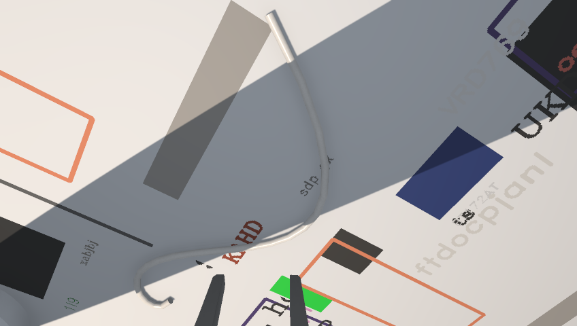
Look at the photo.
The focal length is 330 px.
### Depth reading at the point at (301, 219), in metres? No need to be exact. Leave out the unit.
0.24

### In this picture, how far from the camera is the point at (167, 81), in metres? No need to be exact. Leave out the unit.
0.20

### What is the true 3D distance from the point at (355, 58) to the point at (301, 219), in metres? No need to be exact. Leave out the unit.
0.12

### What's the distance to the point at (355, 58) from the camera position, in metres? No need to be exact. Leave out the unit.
0.19

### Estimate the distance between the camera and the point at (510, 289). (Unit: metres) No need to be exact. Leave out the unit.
0.28

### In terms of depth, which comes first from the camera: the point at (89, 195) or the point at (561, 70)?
point at (561, 70)

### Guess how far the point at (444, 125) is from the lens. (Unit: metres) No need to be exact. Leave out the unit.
0.21

